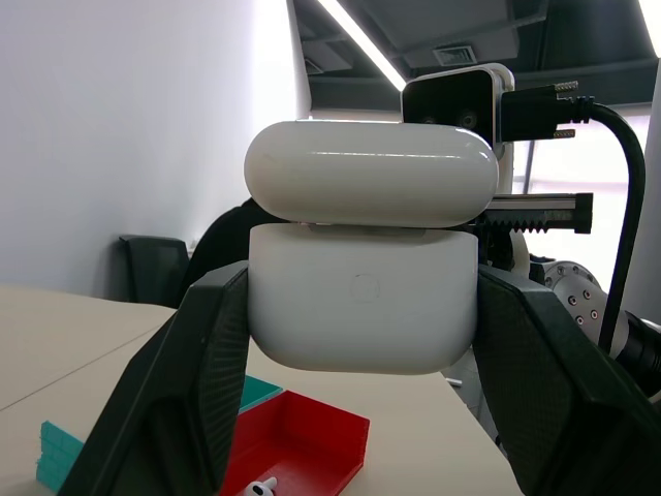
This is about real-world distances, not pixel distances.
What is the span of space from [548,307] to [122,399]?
71 millimetres

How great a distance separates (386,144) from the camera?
0.255ft

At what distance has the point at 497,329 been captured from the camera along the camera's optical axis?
0.264ft

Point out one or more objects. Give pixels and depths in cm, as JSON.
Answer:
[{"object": "white case", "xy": [365, 311], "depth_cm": 8.4}]

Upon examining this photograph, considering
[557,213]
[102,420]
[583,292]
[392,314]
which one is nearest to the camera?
[102,420]

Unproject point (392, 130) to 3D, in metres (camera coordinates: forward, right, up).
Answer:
(0.079, 0.012, 0.023)

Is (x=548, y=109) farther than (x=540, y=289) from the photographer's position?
Yes

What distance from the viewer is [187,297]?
77mm

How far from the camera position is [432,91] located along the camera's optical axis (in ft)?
0.626

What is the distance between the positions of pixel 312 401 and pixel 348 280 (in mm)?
285

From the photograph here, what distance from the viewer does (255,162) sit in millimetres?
80

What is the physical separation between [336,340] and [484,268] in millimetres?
39

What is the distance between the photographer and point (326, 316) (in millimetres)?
85

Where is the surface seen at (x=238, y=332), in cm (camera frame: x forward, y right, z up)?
(8.3, -1.9, -1.7)

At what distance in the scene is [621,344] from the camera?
275 millimetres

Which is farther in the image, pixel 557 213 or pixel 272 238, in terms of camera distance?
pixel 557 213

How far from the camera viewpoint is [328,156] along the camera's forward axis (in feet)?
0.254
